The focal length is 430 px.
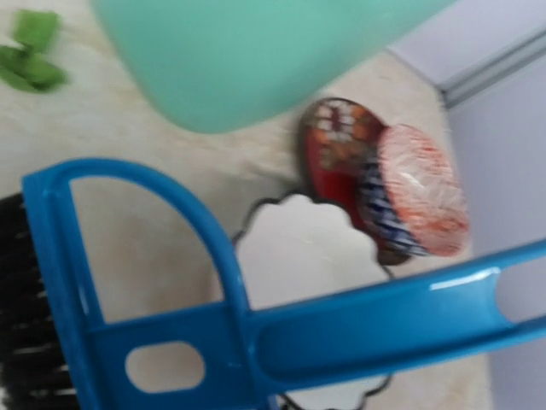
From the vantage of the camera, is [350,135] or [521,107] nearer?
[350,135]

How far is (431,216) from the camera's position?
0.371 metres

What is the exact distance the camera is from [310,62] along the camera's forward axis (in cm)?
22.9

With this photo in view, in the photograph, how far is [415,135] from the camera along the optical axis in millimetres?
378

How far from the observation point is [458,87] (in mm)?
638

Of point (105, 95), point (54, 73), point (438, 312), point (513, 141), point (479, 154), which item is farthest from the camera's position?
point (479, 154)

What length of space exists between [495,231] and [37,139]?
0.541m

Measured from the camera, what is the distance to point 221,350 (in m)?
0.092

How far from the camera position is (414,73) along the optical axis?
587 mm

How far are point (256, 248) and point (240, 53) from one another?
4.59 inches

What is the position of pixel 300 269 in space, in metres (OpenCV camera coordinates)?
(0.022, 0.045, 0.302)

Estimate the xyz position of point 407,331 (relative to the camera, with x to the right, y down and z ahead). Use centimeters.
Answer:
(2.8, 2.5, 8.3)

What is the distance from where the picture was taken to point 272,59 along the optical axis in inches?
8.79

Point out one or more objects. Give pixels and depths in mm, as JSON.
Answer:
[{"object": "blue brush", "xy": [341, 329], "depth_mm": 86}, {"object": "white scalloped bowl", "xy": [299, 248], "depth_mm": 303}]

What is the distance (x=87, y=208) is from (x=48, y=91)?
0.075 metres

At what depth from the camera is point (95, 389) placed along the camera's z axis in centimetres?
9.6

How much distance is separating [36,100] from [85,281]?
18.1cm

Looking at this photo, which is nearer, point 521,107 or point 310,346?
point 310,346
